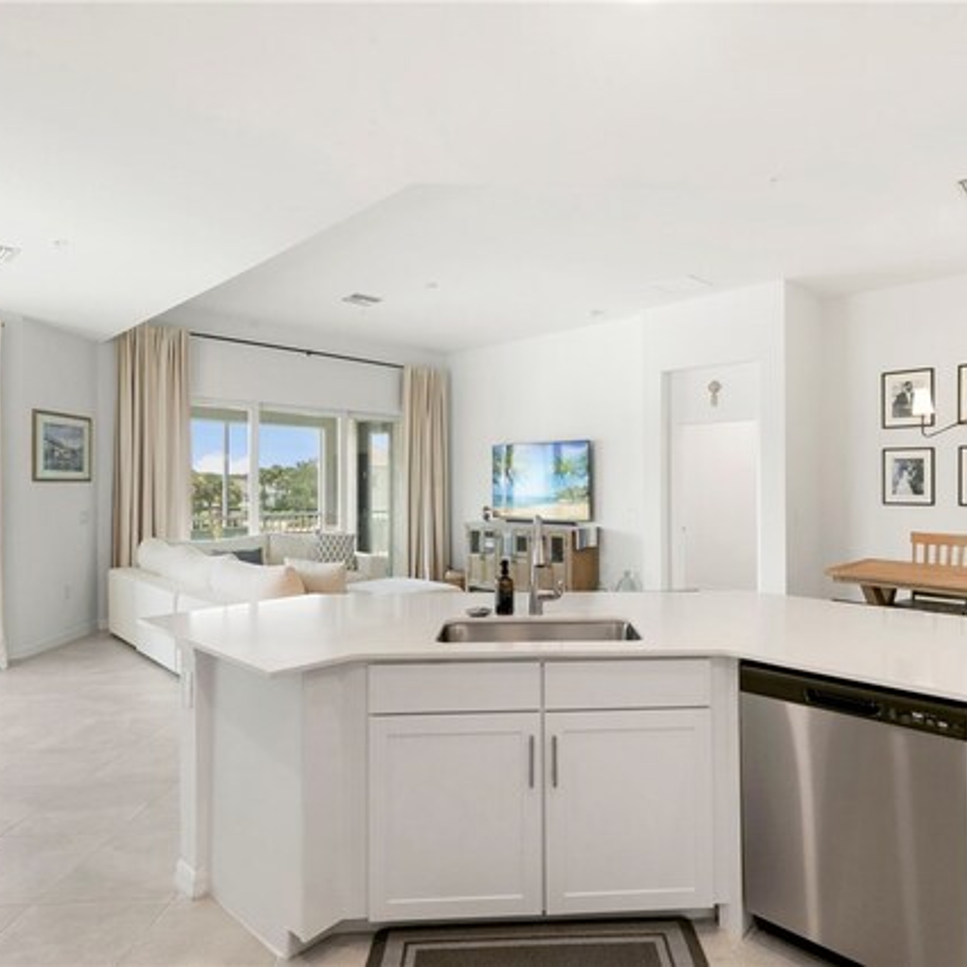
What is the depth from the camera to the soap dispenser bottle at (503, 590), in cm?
239.1
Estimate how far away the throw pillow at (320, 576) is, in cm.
415.6
